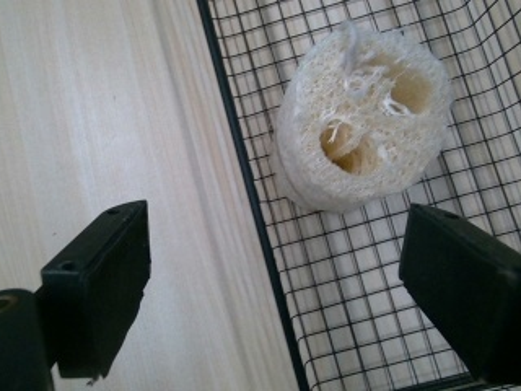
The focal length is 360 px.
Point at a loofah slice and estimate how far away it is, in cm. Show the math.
Location: (363, 123)
Edge pixels: (282, 104), (443, 139)
Size in pixels = √((443 - 282)² + (139 - 104)²) = 165 px
True size ≈ 6.0 cm
Depth = focal length × true size / size in pixels = 360 × 6.0 / 165 = 13.1 cm
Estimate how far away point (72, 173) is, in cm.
21.8
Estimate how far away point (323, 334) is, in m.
0.199
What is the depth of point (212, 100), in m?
0.216
